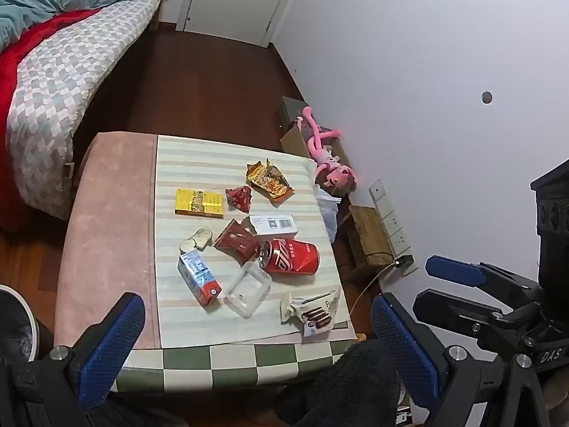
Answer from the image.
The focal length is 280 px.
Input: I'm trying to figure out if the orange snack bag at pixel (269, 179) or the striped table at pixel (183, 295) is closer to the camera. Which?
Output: It looks like the striped table is nearer.
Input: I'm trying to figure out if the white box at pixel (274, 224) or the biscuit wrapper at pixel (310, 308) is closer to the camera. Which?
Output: It looks like the biscuit wrapper is nearer.
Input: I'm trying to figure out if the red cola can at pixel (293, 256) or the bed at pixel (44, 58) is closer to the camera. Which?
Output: It looks like the red cola can is nearer.
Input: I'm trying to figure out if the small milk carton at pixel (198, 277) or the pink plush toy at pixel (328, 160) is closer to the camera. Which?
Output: It looks like the small milk carton is nearer.
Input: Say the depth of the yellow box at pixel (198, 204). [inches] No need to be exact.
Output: Depth: 22 in.
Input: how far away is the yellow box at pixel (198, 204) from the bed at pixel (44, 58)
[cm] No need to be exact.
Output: They're about 81 cm apart.
